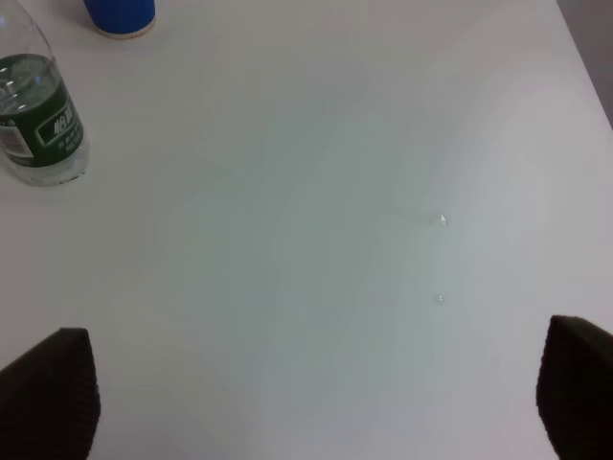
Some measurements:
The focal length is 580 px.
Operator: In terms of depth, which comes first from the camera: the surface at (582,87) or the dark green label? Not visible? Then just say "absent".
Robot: dark green label
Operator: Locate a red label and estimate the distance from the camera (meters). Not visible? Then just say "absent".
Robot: absent
